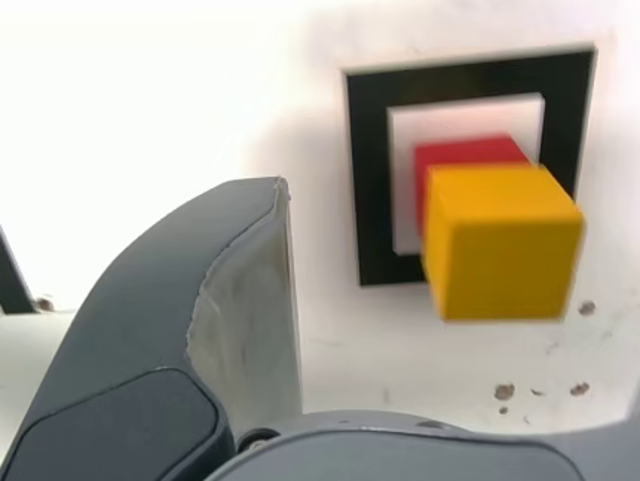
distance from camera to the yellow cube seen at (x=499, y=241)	7.3 in
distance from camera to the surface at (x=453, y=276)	7.6 in
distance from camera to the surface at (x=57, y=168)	10.0 in
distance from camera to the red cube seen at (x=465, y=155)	9.4 in
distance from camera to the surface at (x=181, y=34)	8.9 in
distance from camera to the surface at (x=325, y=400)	12.9 in
